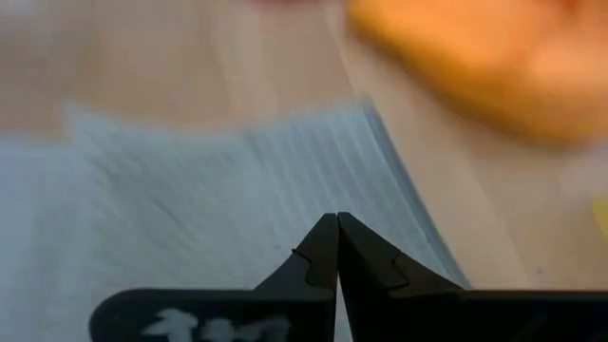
1. Which one is more distant from the lens: point (81, 224) or point (231, 112)?
A. point (81, 224) B. point (231, 112)
B
2. Need the farther of point (410, 207) and point (307, 112) from the camera.
A. point (307, 112) B. point (410, 207)
A
3. Distance between point (252, 69) and point (81, 224) please
A. 0.02 meters B. 0.04 meters C. 0.12 meters D. 0.07 meters
C
4. Estimate depth: point (252, 69).
A. 0.12 meters B. 0.18 meters
B
5. From where this photo was taken, how far away is point (71, 234)?
A. 0.13 meters B. 0.08 meters
A
6. Check whether the distance from the camera to point (465, 84) is below 0.3 meters.
A. Yes B. No
A
